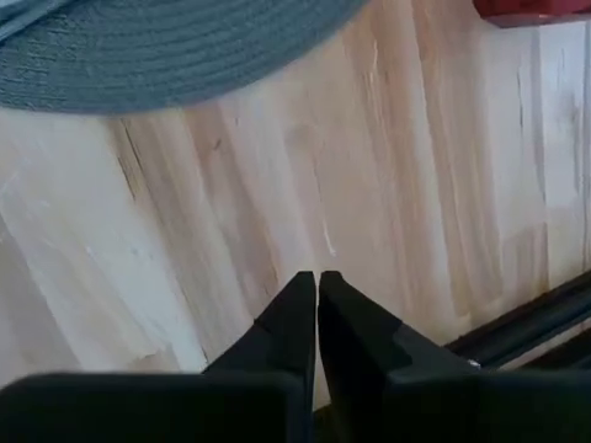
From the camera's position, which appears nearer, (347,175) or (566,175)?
(347,175)

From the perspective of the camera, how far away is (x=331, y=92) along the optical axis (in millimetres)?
204

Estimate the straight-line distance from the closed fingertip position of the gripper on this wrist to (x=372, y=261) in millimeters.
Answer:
133

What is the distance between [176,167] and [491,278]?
0.725ft

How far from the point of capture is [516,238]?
27.6cm

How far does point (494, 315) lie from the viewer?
0.286 meters

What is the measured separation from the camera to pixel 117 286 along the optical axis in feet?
0.611

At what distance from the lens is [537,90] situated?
253 millimetres

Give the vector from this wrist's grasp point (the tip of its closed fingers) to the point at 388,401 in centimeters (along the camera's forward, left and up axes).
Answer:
(-5.2, -0.6, -0.7)

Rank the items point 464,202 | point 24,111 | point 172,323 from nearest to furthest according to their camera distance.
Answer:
point 24,111 → point 172,323 → point 464,202

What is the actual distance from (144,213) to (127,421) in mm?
162

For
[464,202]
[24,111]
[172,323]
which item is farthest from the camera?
[464,202]

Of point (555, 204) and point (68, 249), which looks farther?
point (555, 204)

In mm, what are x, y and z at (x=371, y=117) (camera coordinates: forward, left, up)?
(215, -41, 56)

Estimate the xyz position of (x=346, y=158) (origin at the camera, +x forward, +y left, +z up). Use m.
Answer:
(0.215, -0.027, 0.034)

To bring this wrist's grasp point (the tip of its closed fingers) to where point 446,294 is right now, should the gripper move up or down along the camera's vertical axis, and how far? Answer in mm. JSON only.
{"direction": "down", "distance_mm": 29}

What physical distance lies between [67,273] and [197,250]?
0.195 feet

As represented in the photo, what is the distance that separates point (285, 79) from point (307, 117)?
0.071 feet

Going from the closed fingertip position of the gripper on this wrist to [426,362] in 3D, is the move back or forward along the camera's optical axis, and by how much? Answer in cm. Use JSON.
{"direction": "back", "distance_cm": 5.0}

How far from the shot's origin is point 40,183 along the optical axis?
16.5 centimetres

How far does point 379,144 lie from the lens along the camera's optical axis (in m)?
0.221

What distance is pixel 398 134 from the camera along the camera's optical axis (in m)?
0.224

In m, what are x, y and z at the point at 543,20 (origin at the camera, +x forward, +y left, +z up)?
(0.214, -0.132, 0.107)

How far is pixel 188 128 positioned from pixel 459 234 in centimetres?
17.9

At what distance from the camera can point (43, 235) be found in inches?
6.67

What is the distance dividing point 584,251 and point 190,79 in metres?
0.307

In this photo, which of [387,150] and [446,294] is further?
[446,294]
